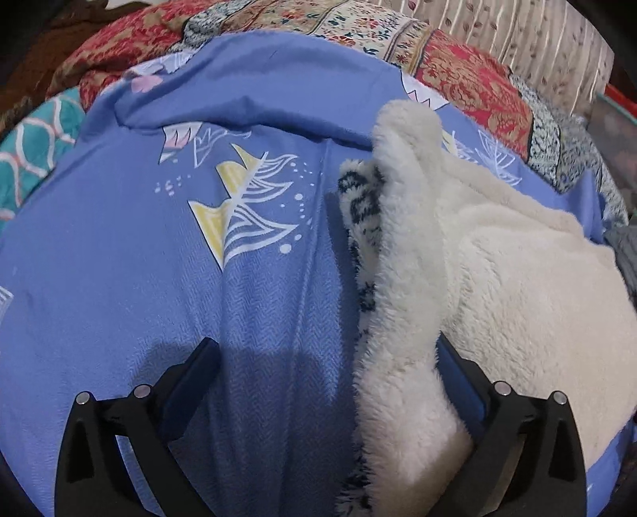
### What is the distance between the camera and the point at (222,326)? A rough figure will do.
roughly 10 cm

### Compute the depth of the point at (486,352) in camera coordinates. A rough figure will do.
roughly 10 cm

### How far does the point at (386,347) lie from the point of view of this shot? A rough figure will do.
roughly 9 cm

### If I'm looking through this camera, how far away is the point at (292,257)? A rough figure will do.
roughly 13 cm

